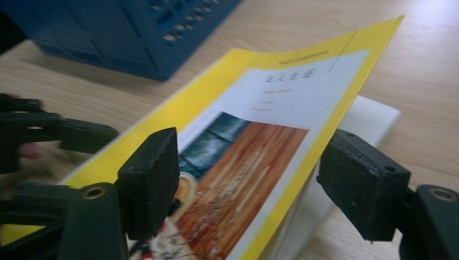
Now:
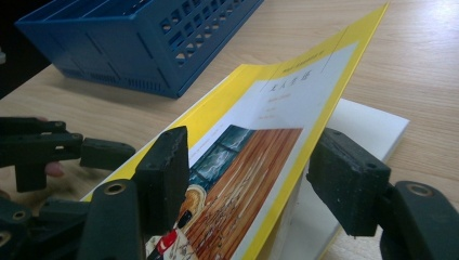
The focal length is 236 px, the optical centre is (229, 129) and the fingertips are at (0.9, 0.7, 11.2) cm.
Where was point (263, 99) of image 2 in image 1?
[258, 89]
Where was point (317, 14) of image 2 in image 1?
[312, 2]
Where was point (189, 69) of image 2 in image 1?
[179, 52]
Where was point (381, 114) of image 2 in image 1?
[372, 103]
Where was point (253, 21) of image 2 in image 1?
[247, 5]
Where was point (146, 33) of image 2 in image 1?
[134, 9]
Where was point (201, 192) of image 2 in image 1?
[192, 180]
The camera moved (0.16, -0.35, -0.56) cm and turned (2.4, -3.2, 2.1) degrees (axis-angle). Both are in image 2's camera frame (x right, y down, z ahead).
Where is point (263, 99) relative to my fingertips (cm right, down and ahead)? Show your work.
In image 1: (258, 89)
Lens distortion: small
With the camera's turn undone = (258, 89) rotated by (-2.4, 3.2, -2.1) degrees = (270, 98)
Parallax in x = 270 − 263 = 7 px, too small to triangulate
Depth ≈ 17.7 cm
Right of the camera = (x − centre x) × depth ÷ focal length = (263 − 229) × 17.7 ÷ 236 = 2.5 cm
Down from the camera = (y − centre y) × depth ÷ focal length = (99 − 129) × 17.7 ÷ 236 = -2.2 cm
From the fingertips = (right, down, depth) − fingertips = (2.5, -2.2, 17.7) − (0.9, 0.7, 11.2) = (1.6, -2.9, 6.5) cm
If I closed now, would that point be between the fingertips? no
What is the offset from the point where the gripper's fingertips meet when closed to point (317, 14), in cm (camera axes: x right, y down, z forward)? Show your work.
In image 1: (312, 2)
Lens distortion: small
With the camera's turn undone = (312, 2) rotated by (-2.4, 3.2, -2.1) degrees = (321, 9)
Parallax in y = 9 − 14 = -5 px, too small to triangulate
Depth ≈ 28.6 cm
Right of the camera ≈ 10.8 cm
Down from the camera ≈ -14.1 cm
From the fingertips = (right, down, depth) − fingertips = (10.8, -14.1, 28.6) − (0.9, 0.7, 11.2) = (9.9, -14.8, 17.4) cm
If I closed now, would that point be between the fingertips? no
